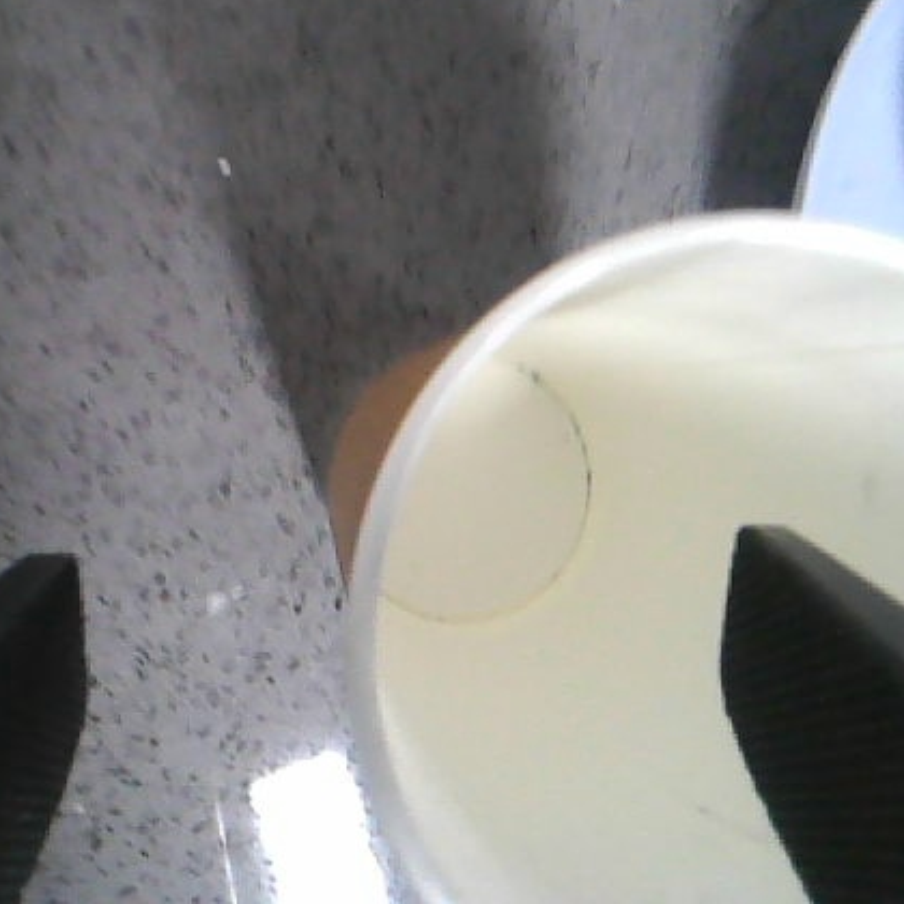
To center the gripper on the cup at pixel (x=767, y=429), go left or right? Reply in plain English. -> Relative to my fingers, the cup at pixel (x=767, y=429) is on my right.
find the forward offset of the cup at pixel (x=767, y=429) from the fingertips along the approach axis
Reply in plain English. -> Looking down the gripper's axis, the fingertips are behind the cup at pixel (x=767, y=429) by 4.4cm.
